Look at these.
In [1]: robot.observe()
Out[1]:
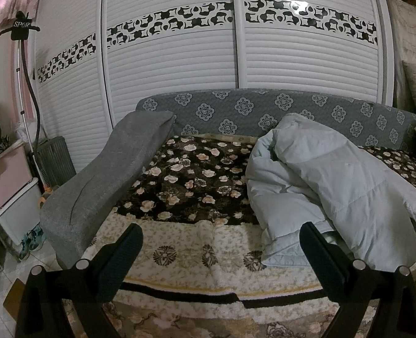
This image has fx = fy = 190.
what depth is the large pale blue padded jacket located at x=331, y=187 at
The depth is 29.8 cm.
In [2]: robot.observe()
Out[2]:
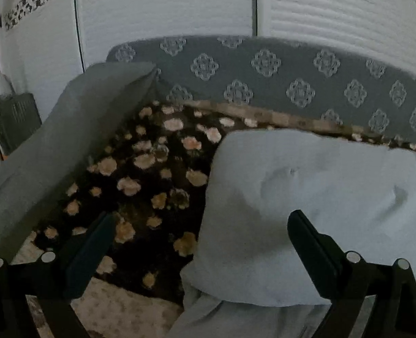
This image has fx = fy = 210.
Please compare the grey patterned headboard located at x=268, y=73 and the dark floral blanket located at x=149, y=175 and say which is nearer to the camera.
Closer: the dark floral blanket
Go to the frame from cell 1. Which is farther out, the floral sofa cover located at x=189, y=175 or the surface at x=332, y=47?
The surface at x=332, y=47 is farther.
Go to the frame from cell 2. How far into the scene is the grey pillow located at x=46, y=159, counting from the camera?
Roughly 33.3 cm.
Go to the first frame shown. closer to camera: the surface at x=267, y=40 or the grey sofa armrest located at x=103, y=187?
The grey sofa armrest located at x=103, y=187 is nearer.
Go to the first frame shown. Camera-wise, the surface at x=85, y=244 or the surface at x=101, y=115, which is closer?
The surface at x=85, y=244, by the look of it.
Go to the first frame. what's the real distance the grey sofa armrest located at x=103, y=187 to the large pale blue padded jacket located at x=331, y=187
approx 56.0 cm
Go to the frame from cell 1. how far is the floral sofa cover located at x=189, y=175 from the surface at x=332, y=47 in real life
The distance is about 108.2 cm.
